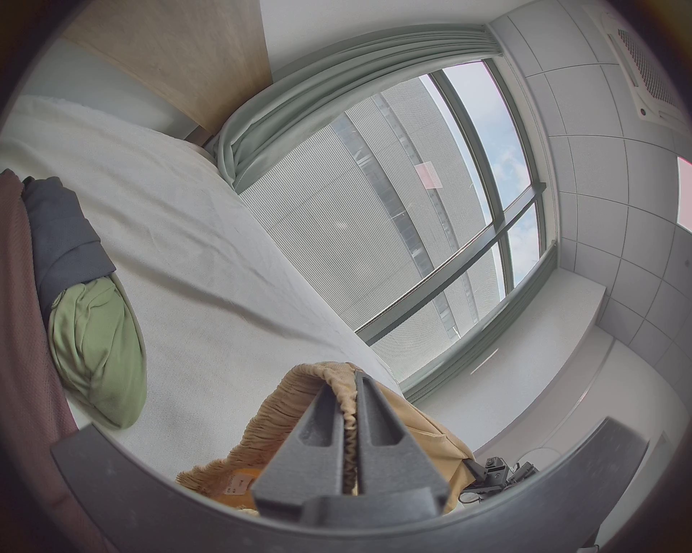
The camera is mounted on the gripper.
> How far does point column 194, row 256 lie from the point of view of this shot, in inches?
11.8 in.
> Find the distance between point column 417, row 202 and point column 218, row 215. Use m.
Estimated: 1.186 m.
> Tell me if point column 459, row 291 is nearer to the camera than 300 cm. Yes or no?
Yes.
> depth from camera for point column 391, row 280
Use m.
I'd estimate 1.360 m.
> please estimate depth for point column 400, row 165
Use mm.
1082 mm or so.
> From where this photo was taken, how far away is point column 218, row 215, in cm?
Point column 218, row 215 sits about 49.8 cm away.
